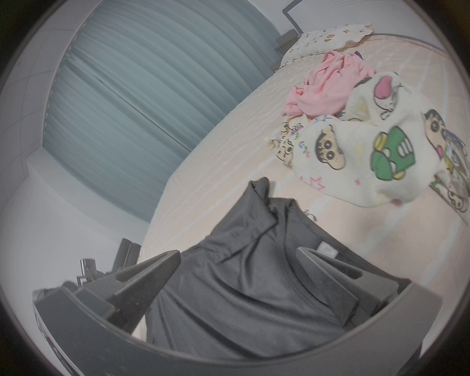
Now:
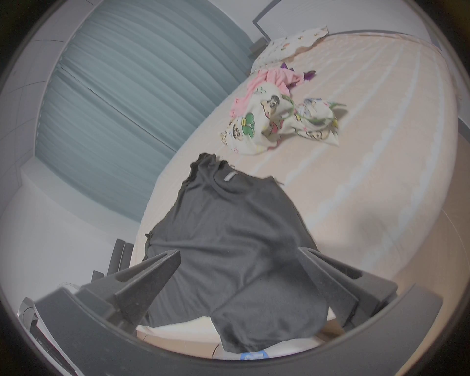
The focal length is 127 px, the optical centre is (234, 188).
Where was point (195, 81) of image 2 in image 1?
[214, 72]
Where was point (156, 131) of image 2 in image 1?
[169, 127]
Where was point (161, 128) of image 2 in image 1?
[174, 123]
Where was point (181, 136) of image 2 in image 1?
[195, 133]
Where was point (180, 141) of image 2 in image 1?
[194, 138]
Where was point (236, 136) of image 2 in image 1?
[324, 158]
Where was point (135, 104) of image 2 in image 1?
[146, 96]
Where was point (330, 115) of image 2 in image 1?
out of view
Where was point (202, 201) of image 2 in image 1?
[246, 271]
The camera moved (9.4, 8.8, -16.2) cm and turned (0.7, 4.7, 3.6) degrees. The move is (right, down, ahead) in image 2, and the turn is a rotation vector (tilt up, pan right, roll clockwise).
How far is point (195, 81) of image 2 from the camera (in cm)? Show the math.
Same point in image 1: (214, 72)
Lens distortion: too large to triangulate
Depth by eye ≈ 114.5 cm
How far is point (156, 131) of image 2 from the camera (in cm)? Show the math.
Same point in image 1: (169, 127)
Lens distortion: too large to triangulate
Depth by eye ≈ 135.4 cm
